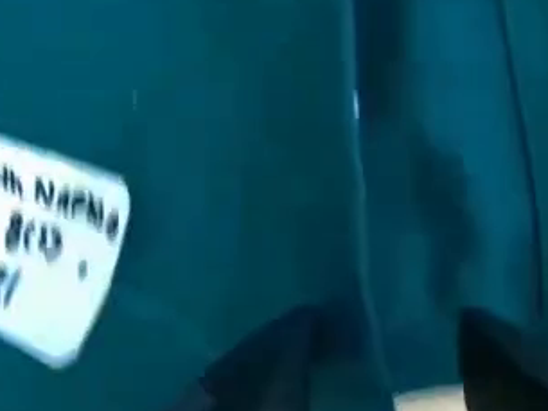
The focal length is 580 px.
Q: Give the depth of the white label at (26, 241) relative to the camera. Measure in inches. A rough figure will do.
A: 5 inches
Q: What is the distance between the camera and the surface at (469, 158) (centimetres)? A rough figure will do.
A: 10 centimetres
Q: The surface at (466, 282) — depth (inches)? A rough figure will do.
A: 4 inches
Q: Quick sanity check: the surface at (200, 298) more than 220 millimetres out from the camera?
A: no
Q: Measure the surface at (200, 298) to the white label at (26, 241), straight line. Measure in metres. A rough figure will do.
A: 0.04 metres
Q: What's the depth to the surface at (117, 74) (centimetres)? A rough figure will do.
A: 12 centimetres
